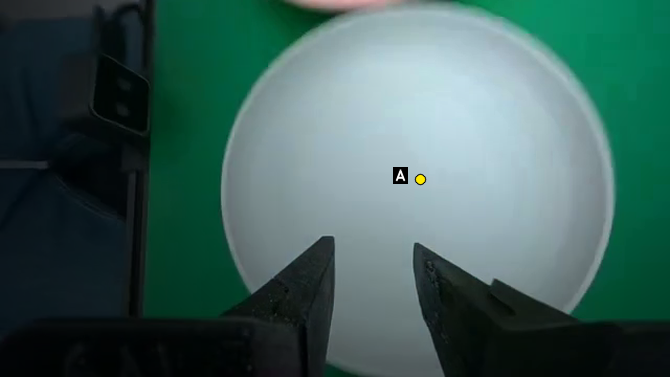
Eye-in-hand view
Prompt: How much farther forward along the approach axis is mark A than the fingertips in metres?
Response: Roughly 0.083 meters.

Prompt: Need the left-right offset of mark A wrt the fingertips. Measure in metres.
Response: About 0.036 meters right.

